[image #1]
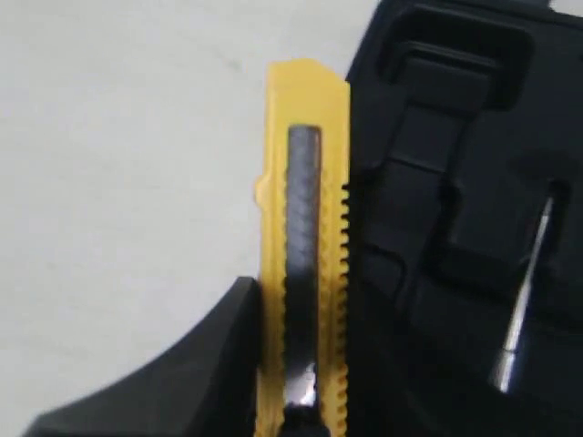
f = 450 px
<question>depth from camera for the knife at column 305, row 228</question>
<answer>Maybe 0.111 m.</answer>
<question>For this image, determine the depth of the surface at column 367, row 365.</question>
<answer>It's about 0.092 m away.</answer>
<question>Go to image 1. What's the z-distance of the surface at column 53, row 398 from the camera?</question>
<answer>The surface at column 53, row 398 sits about 0.171 m away.</answer>
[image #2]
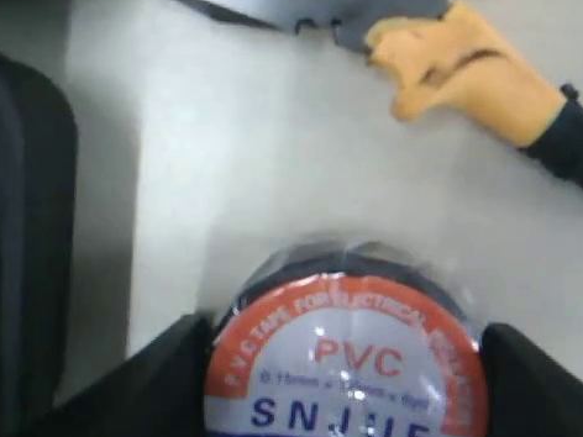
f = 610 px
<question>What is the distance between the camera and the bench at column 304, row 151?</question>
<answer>Close to 0.118 m.</answer>
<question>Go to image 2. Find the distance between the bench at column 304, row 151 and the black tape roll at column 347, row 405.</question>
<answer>roughly 0.048 m</answer>
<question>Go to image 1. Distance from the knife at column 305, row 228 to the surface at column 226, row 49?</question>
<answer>Looks like 0.128 m.</answer>
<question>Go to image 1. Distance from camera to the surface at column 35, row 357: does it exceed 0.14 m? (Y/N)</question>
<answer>Y.</answer>
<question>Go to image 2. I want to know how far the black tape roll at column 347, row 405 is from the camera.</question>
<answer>About 0.104 m.</answer>
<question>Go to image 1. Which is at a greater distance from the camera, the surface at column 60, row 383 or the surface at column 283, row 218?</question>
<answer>The surface at column 60, row 383 is more distant.</answer>
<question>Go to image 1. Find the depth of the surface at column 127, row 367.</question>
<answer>0.171 m.</answer>
